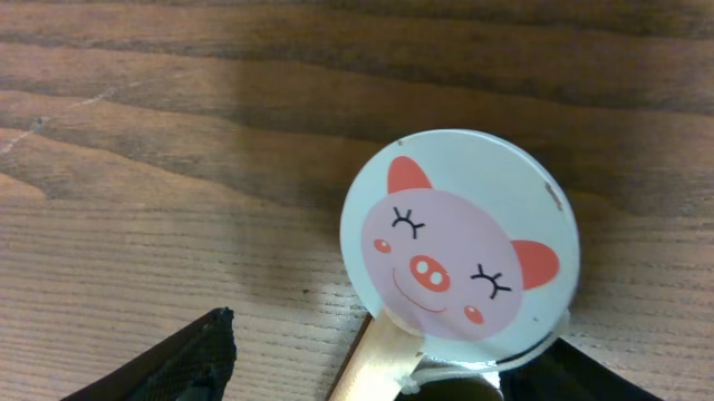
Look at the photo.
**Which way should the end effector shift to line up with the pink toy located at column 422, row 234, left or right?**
For the pink toy located at column 422, row 234, it's right.

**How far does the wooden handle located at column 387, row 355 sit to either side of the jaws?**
Roughly 0.7 cm to the right.

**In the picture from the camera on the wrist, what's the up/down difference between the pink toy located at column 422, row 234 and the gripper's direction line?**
I'd say 3.4 cm up.

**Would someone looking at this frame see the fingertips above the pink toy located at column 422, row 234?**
No.

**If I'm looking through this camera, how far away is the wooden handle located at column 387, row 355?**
8.4 cm, roughly.

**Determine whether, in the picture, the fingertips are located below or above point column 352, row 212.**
In the picture, the fingertips are below point column 352, row 212.

